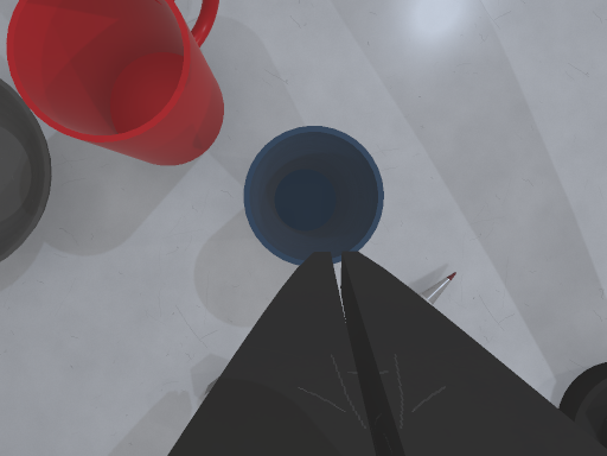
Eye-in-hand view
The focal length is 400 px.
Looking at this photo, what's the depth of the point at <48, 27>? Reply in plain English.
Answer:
Maybe 19.4 cm.
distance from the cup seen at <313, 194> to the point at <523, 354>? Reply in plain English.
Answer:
Roughly 19.9 cm.
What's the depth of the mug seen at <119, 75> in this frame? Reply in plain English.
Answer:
27.3 cm from the camera.
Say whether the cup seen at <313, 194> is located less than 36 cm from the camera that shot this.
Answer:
yes
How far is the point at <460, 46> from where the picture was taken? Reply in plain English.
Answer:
It's about 28.8 cm away.
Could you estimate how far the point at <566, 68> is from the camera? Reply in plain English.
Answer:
The camera is 29.3 cm from the point at <566, 68>.
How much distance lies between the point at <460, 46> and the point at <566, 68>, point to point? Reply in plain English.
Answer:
Straight line: 8.0 cm.
